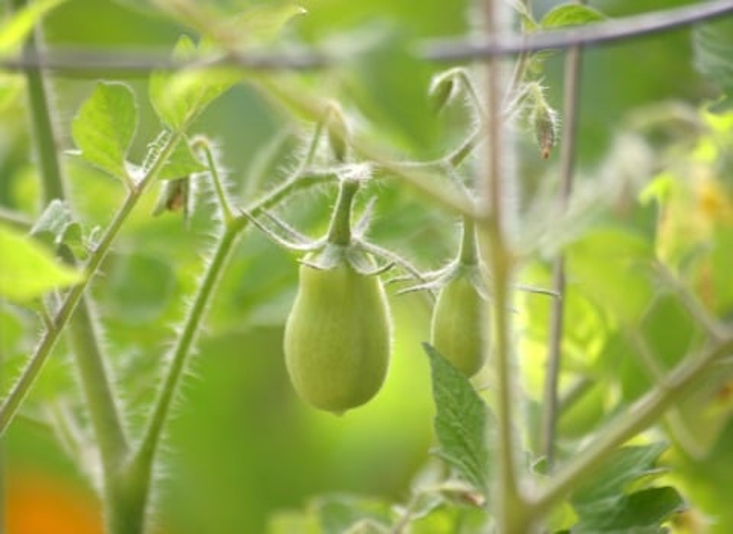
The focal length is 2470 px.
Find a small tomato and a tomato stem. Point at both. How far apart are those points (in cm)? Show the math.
Small tomato: at (338, 336), depth ~ 49.5 cm
Tomato stem: at (342, 214), depth ~ 50.1 cm
Offset across the image ~ 2.5 cm
Depth offset = 50.1 - 49.5 = 0.6 cm
Distance = sqrt(offset across the image**2 + depth offset**2) = sqrt(2.5**2 + 0.6**2) = 2.6 cm
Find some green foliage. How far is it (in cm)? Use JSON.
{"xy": [461, 423], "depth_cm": 49.2}
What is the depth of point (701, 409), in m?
0.630
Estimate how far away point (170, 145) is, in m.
0.491
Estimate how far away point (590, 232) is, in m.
0.461
